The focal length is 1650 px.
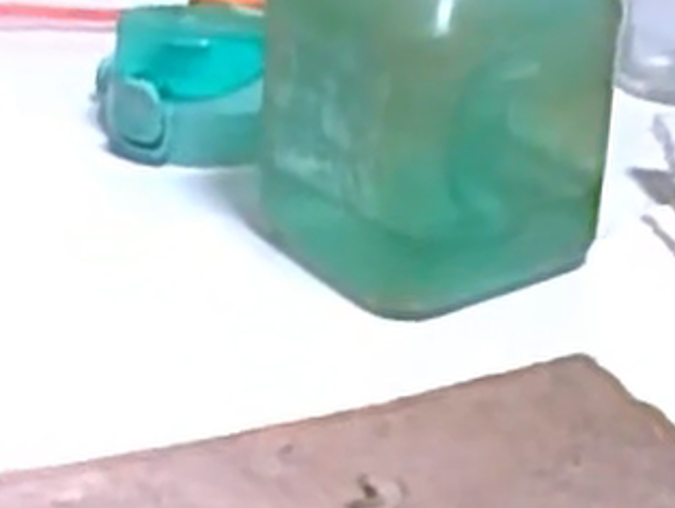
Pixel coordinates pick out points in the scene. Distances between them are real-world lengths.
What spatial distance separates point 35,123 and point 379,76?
1.121 ft

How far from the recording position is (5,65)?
824 mm

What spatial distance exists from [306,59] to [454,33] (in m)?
0.07

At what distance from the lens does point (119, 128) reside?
678 mm

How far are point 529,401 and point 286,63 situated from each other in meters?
0.15

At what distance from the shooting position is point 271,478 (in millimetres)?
495

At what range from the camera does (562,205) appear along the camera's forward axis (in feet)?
1.96

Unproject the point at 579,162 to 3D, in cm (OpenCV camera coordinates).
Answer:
(8.9, -3.3, 60.2)

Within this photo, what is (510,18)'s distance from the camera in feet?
1.83

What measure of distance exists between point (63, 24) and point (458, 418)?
367 millimetres

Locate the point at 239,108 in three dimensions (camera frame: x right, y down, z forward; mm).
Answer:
(-40, -59, 673)

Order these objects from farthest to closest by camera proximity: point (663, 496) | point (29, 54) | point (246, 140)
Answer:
1. point (29, 54)
2. point (246, 140)
3. point (663, 496)

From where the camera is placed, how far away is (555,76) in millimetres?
580

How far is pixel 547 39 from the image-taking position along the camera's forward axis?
57.1cm

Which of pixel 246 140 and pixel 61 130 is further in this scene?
pixel 61 130

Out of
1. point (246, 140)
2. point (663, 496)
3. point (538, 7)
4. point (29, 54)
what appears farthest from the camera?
point (29, 54)

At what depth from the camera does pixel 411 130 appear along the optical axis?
56.4cm

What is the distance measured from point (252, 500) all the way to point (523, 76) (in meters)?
0.17

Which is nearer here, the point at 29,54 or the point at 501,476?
the point at 501,476

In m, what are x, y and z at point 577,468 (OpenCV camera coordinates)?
(0.072, 0.064, 0.501)

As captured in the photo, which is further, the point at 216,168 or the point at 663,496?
the point at 216,168

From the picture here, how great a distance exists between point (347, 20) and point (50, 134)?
1.065 feet

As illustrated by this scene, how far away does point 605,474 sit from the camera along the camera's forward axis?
498 mm
